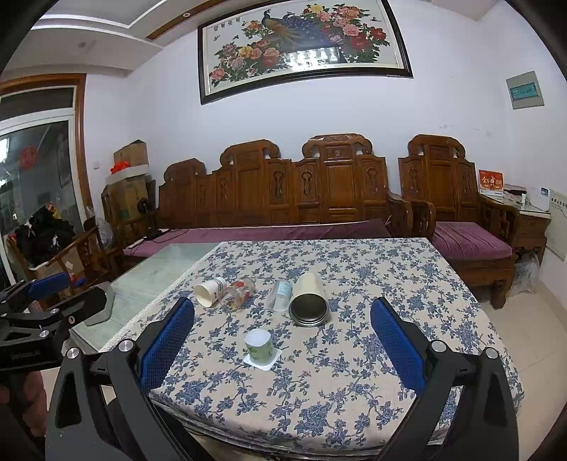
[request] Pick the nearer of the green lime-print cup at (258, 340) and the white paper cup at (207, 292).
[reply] It's the green lime-print cup.
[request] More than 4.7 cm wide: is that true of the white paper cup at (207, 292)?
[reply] yes
